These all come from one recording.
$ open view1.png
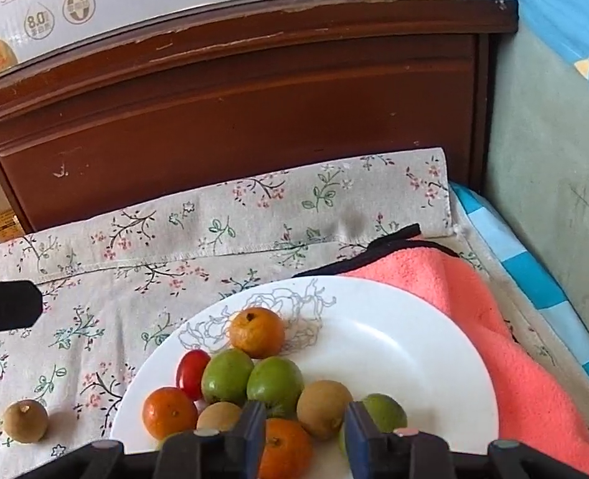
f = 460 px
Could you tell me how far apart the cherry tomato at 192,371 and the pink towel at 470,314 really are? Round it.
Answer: 17 cm
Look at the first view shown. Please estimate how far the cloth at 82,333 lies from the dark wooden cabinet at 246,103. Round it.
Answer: 22 cm
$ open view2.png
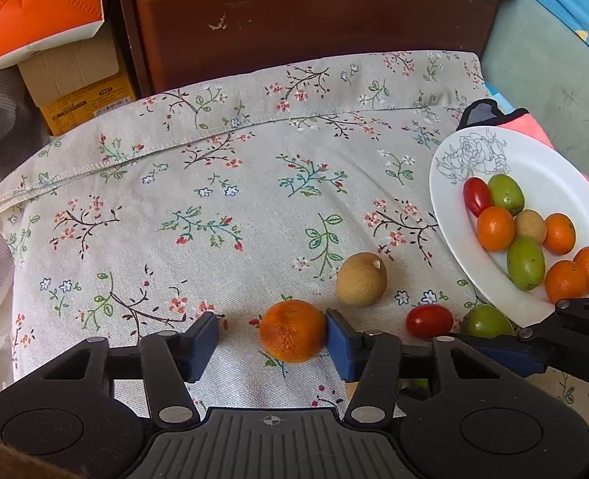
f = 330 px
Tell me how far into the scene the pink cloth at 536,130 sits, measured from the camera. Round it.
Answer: 25 cm
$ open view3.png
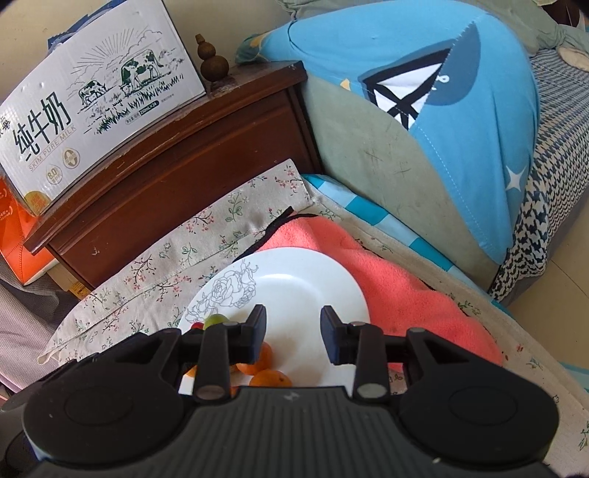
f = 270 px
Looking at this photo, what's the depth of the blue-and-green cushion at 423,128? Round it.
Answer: 19 cm
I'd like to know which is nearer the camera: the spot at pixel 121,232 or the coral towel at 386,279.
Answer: The coral towel at 386,279
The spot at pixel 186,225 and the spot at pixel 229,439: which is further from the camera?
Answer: The spot at pixel 186,225
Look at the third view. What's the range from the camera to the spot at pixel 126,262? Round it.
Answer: 38 cm
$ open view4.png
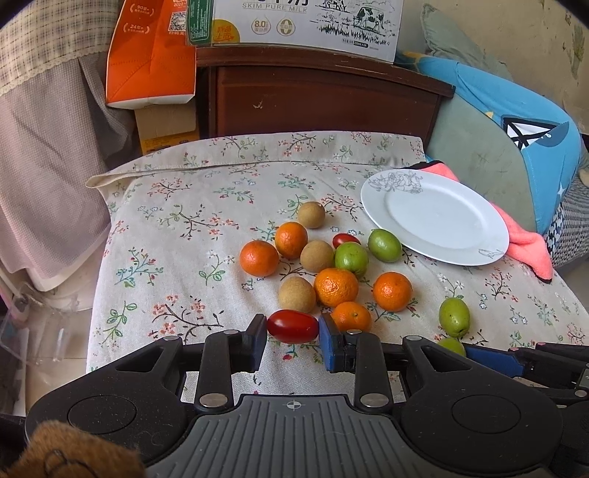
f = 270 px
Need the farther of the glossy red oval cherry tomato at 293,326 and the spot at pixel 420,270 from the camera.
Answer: The spot at pixel 420,270
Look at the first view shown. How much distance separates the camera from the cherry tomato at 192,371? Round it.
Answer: 25 cm
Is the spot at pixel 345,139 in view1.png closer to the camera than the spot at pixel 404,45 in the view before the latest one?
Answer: No
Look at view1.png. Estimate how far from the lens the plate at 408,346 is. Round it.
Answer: 24 cm
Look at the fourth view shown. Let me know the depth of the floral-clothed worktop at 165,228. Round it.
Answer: 26 cm
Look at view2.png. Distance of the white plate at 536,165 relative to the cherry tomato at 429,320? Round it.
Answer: 21 cm
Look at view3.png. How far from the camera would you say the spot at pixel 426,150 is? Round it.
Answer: 20 cm
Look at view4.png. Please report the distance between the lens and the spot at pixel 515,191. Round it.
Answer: 36 cm
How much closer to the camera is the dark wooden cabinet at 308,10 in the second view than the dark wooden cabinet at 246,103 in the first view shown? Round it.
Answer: 12 cm
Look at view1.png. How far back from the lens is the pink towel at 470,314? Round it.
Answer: 26 cm
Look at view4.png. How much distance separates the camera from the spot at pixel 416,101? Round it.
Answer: 44 cm
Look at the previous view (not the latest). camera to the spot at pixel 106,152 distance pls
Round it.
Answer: 32 cm
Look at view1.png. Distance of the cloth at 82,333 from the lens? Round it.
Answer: 31 cm
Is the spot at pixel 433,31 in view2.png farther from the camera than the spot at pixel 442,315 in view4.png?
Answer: Yes
